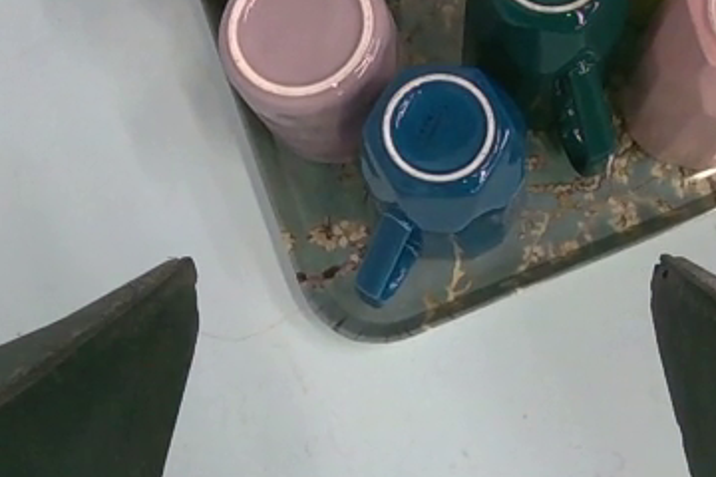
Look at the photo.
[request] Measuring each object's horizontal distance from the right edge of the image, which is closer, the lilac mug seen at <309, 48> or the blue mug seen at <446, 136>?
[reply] the blue mug
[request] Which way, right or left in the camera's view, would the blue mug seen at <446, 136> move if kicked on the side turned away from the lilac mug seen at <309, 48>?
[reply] left
